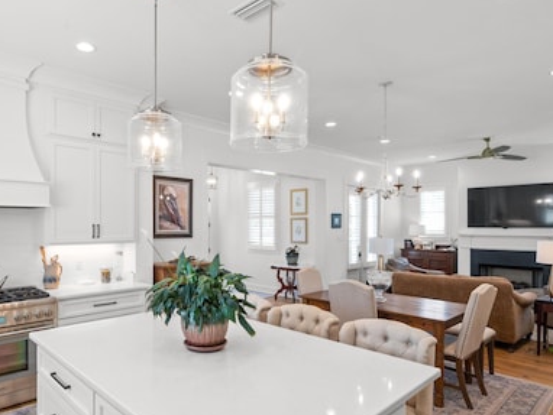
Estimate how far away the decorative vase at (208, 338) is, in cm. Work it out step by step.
Opposite edges: (183, 341), (226, 336)
Real size ≈ 20.0 cm
Size in the image = √((226 - 183)² + (341 - 336)²) = 43 px
Focal length ≈ 400 px
Distance = focal length × real size / size in the image = 400 × 20.0 / 43 = 186.0 cm
